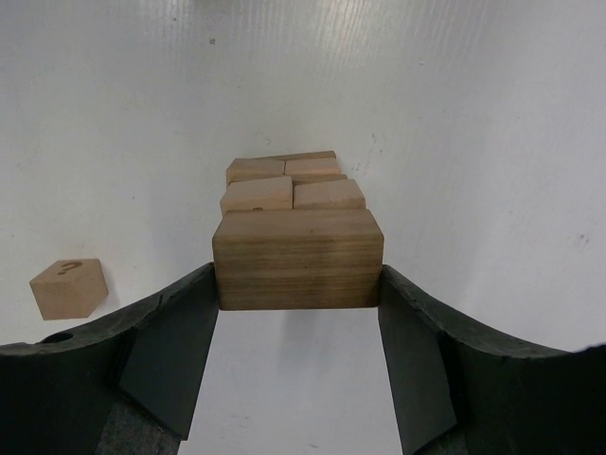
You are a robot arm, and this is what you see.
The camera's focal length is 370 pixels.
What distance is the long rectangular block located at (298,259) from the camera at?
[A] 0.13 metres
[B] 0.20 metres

[A] 0.13 metres

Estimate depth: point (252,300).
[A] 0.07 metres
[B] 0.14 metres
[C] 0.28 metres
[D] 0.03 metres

[B] 0.14 metres

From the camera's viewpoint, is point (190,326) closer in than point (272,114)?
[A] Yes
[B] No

[A] Yes

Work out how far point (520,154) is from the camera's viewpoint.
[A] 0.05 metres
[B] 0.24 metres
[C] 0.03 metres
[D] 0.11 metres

[B] 0.24 metres

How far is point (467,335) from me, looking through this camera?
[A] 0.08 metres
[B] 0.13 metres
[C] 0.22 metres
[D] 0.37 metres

[A] 0.08 metres

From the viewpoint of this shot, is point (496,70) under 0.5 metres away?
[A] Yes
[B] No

[A] Yes

